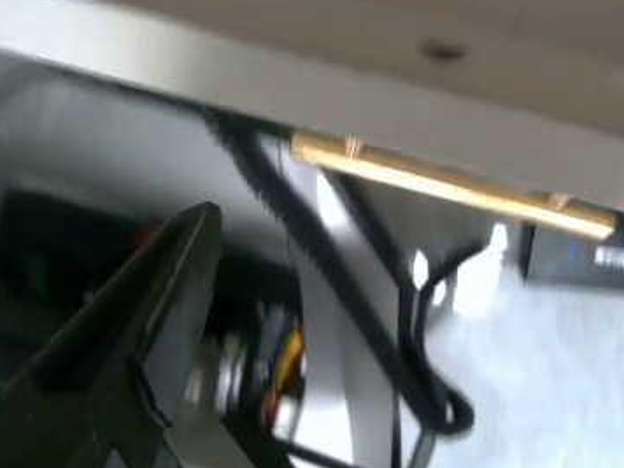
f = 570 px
### Could you figure out which of the spot at pixel <258, 239> and the spot at pixel <232, 465> is farther away?
The more distant is the spot at pixel <258, 239>.

### Please tell me the depth of the spot at pixel <258, 251> as seen from the camera.
I'd estimate 49.7 cm.

### is the camera less than 30 cm away from the spot at pixel <318, 284>
Return a boolean.
false

### Determine whether the spot at pixel <405, 375> is located at a distance greater than 20 cm from the camera. Return a boolean.
true

